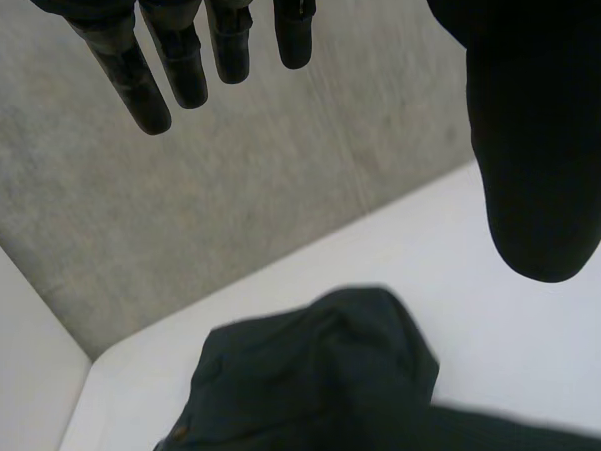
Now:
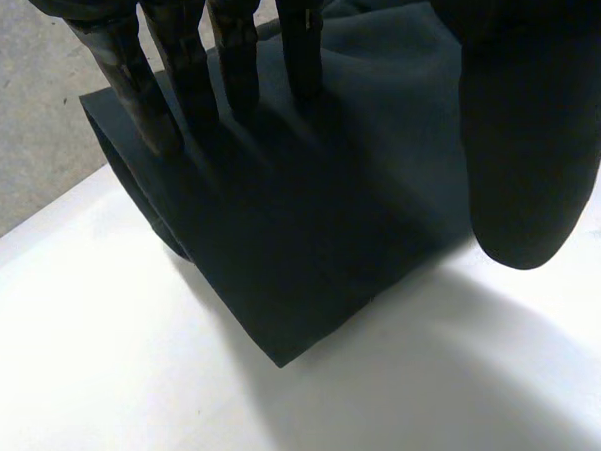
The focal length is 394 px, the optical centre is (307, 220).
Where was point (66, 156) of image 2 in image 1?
[237, 258]
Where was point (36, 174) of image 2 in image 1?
[213, 268]
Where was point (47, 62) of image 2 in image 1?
[244, 189]
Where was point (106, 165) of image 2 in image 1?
[266, 270]
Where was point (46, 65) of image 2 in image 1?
[243, 191]
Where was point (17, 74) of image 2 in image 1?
[222, 196]
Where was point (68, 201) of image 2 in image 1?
[235, 298]
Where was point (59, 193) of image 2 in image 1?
[224, 285]
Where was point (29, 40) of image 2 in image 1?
[237, 173]
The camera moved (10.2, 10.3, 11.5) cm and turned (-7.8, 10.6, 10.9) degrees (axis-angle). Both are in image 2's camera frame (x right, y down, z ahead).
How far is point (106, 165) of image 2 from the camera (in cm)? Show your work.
Same point in image 1: (266, 270)
Lens distortion: small
Without the rotation = (266, 270) rotated by (7.8, -10.6, -10.9) degrees = (197, 231)
Parallax in x = 197 - 106 = 91 px
Pixels from centre = 197 - 307 = -110 px
Depth = (focal length * move right - pixels from centre * move ahead) / parallax = (394 * 10.2 - (-110) * 11.5) / 91 = (4018.8 - (-1265)) / 91 = 5283.8 / 91 = 58.1 cm
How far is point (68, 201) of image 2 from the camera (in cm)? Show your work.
Same point in image 1: (235, 298)
Lens distortion: small
Without the rotation = (235, 298) rotated by (7.8, -10.6, -10.9) degrees = (171, 266)
Parallax in x = 171 - 68 = 103 px
Pixels from centre = 171 - 307 = -136 px
Depth = (focal length * move right - pixels from centre * move ahead) / parallax = (394 * 10.2 - (-136) * 11.5) / 103 = (4018.8 - (-1564)) / 103 = 5582.8 / 103 = 54.2 cm
